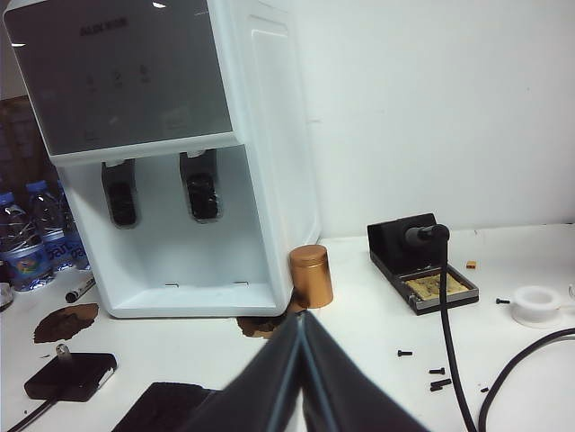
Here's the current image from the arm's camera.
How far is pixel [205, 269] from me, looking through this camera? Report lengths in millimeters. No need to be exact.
535 mm.
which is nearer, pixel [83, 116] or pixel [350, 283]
Pixel [83, 116].
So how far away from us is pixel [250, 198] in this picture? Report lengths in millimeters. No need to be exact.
470 mm.
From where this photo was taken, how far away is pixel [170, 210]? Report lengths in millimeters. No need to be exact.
503 mm.
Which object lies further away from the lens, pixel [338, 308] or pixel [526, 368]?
Pixel [338, 308].
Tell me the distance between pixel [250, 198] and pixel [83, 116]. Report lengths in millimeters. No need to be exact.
191 mm.
